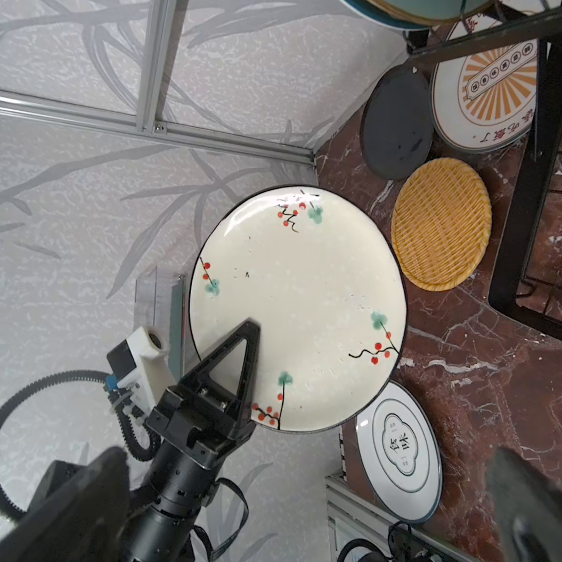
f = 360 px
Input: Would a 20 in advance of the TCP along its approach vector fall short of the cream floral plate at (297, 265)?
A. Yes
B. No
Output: B
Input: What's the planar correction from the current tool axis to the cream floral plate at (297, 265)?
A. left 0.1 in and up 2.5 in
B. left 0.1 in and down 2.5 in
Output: B
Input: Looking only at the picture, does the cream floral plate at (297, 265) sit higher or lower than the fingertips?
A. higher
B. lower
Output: A
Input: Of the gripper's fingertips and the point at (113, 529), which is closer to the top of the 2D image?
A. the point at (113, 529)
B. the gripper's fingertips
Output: B
